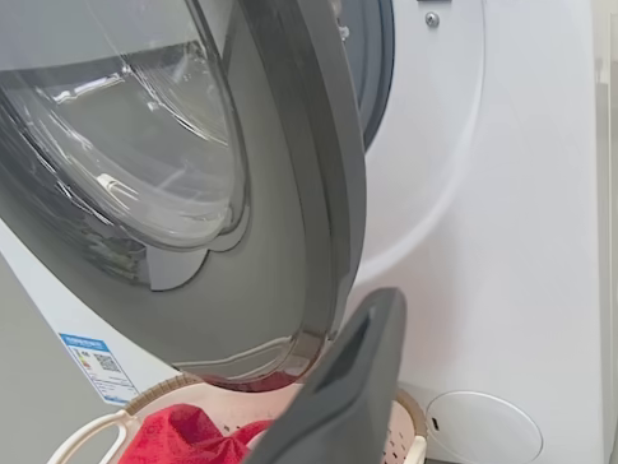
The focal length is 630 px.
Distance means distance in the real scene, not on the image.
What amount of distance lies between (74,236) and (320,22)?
0.370 m

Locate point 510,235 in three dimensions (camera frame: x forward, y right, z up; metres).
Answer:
(0.380, 0.124, -0.003)

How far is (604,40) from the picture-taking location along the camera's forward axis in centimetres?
30.4

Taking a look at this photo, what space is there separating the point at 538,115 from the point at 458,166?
0.071 meters

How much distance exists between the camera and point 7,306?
1.072m

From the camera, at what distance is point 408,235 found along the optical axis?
1.437 ft

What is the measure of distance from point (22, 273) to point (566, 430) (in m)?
0.518

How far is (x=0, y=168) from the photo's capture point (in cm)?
55.9

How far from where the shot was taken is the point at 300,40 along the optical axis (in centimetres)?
22.4

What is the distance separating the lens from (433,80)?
0.369 m

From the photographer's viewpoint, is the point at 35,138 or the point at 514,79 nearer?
the point at 514,79

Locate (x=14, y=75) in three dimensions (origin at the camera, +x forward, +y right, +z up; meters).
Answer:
(0.524, -0.205, 0.114)

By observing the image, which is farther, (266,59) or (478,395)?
(478,395)

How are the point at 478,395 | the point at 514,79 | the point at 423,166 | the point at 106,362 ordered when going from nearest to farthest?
1. the point at 514,79
2. the point at 423,166
3. the point at 478,395
4. the point at 106,362

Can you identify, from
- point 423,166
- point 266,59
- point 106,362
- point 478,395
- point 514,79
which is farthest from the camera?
point 106,362

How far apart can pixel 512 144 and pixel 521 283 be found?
0.336 ft

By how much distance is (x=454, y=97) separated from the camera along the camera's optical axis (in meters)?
0.366

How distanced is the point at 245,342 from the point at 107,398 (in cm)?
45.5

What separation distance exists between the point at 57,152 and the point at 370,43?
274 millimetres

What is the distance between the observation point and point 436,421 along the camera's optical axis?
1.729 ft

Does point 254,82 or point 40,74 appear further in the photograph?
point 40,74

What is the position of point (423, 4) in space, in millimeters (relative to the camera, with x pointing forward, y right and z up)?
(346, 62, 129)

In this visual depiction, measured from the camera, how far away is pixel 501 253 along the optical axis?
0.392 m
